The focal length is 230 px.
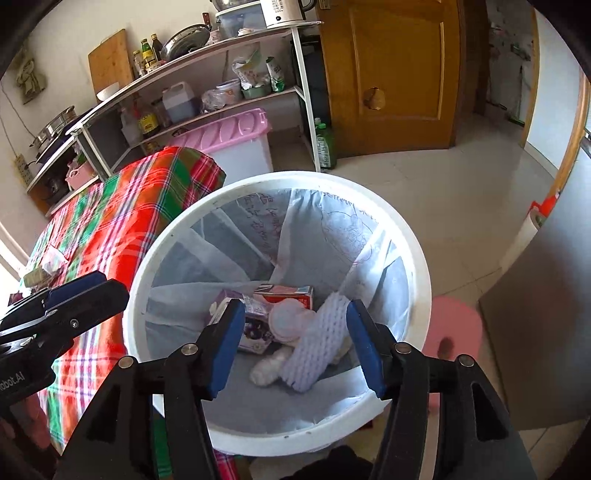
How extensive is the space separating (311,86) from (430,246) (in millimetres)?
870

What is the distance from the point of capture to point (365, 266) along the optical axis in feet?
0.670

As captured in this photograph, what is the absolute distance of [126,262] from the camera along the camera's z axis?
0.190 m

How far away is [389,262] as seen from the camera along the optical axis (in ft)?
0.572

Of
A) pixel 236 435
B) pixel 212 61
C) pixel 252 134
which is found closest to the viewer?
pixel 236 435

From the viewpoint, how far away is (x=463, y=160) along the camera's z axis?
3.306 feet

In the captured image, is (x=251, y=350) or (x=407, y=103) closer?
(x=251, y=350)

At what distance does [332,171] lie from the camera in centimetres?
106.0

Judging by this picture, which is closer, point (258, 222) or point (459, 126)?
point (258, 222)

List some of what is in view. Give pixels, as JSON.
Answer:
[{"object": "white foam net", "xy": [318, 351]}]

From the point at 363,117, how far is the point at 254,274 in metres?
1.005

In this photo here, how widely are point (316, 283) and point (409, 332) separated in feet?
0.566

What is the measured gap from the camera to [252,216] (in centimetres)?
25.2

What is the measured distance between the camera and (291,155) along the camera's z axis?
1178mm

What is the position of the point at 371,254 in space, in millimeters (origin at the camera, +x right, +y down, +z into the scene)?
(69, 5, 195)

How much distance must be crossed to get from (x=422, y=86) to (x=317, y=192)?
1.135 metres

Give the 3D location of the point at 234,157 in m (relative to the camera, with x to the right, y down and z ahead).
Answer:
(-0.236, -0.361, 0.834)

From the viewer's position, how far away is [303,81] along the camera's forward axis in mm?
689
